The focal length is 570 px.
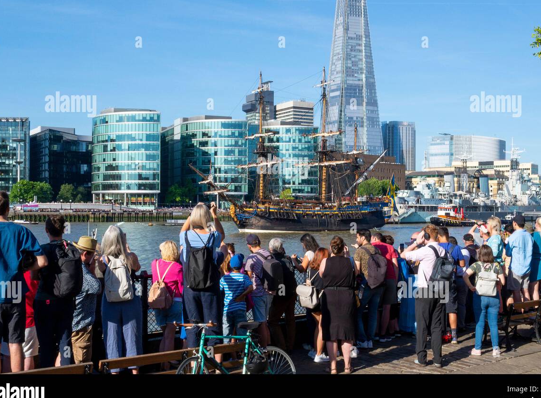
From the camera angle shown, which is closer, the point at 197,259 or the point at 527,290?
the point at 197,259

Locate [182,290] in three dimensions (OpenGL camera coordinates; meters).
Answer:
(-1.23, -1.28, -8.05)

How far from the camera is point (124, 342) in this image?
7.50 metres

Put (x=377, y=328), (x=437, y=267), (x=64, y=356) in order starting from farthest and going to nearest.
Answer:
(x=377, y=328)
(x=437, y=267)
(x=64, y=356)

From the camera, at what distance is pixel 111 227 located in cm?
705

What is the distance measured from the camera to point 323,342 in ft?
30.6

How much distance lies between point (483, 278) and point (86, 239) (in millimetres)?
6111

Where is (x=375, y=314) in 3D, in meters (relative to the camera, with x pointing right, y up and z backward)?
(1.88, -2.08, -10.21)

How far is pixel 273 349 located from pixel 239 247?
1770 inches

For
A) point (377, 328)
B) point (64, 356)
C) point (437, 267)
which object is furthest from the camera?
point (377, 328)

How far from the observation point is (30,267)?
20.6 ft

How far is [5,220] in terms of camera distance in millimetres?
6373

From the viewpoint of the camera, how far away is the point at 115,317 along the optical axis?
23.8 feet

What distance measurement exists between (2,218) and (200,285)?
251cm

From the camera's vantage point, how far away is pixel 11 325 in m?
6.30

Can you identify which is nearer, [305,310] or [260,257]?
[260,257]

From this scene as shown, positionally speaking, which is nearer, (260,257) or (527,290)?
(260,257)

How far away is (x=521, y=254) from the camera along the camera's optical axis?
10674mm

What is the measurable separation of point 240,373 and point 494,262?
5052mm

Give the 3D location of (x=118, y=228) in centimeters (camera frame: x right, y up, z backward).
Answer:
(-189, -36, -713)

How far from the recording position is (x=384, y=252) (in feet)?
33.7

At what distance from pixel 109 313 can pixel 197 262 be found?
1264 millimetres

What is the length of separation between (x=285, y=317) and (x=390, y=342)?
87.8 inches
